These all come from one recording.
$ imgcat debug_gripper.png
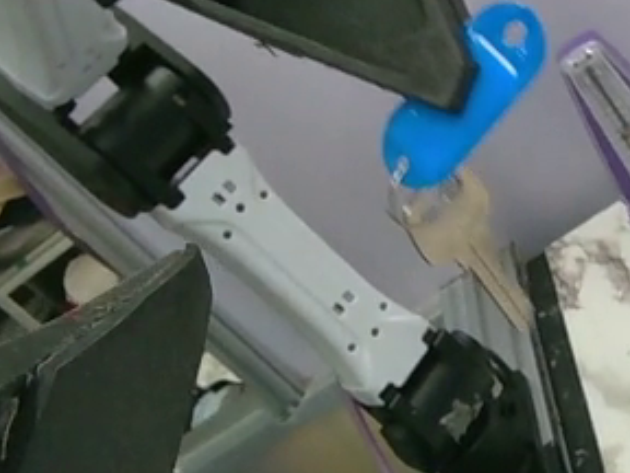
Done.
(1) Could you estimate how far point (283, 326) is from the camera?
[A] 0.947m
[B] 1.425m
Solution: A
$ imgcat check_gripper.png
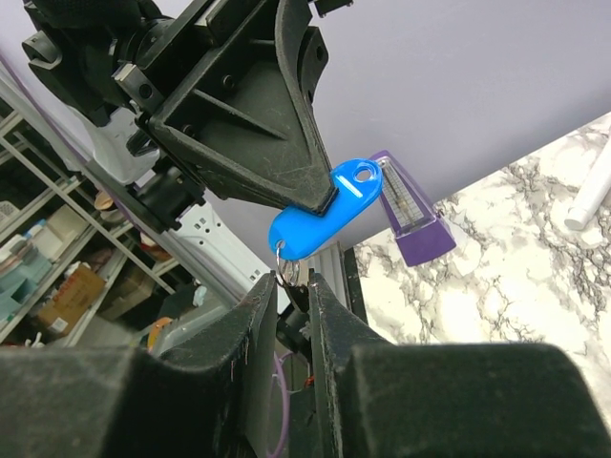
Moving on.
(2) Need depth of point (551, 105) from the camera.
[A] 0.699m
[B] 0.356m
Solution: A
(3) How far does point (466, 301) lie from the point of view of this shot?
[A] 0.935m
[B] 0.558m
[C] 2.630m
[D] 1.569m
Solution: B
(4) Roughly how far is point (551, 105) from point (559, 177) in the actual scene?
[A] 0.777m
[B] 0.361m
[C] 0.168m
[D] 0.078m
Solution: C
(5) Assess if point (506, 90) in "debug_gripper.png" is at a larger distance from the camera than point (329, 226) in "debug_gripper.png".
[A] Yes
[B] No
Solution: B
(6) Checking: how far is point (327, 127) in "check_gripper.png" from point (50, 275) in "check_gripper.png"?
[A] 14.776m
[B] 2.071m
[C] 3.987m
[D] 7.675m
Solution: B
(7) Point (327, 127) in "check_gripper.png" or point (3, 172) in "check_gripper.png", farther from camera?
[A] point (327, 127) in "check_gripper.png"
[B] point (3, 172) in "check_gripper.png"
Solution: B
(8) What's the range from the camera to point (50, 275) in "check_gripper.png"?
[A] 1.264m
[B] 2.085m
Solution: B
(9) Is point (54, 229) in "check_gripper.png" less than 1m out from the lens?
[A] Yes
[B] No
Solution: B
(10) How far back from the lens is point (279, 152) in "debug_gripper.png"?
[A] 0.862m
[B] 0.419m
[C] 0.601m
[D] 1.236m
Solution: A
